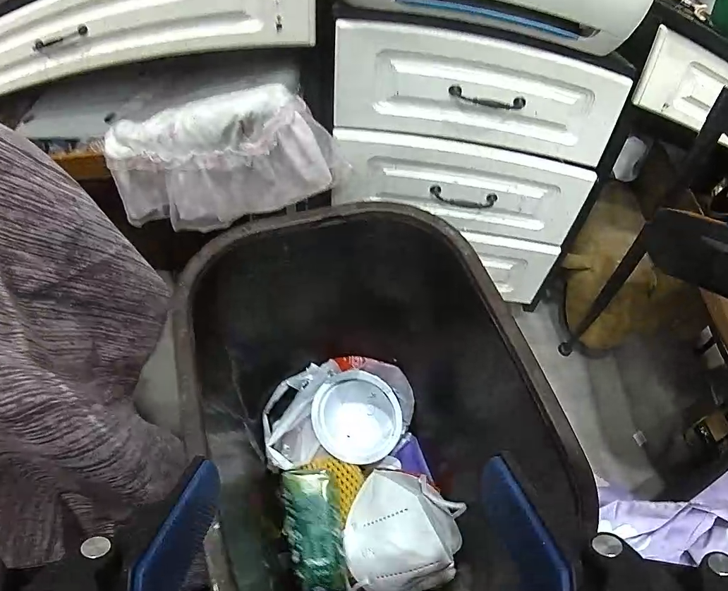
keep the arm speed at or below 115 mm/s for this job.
Is the lilac cloth at column 705, row 515 farther from the camera than the white round lid at column 355, row 419? Return a boolean. true
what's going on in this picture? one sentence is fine a gripper is looking down into a dark bin holding some trash like a mask, a round whitish item and plastic wrappers, with white drawers behind it.
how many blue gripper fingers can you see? two
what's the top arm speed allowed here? 115 mm/s
Length of the straight line joining the white round lid at column 355, row 419 and the dark trash bin at column 535, row 381? Round it. Tell me briefly. Just about 20 cm.
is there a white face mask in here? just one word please yes
